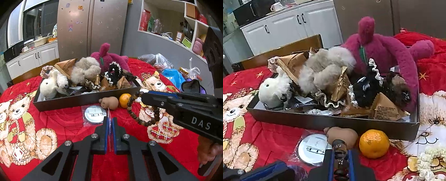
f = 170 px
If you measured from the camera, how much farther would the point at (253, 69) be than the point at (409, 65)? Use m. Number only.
0.307
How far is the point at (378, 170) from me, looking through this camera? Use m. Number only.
0.188
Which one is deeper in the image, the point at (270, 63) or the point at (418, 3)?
point at (418, 3)
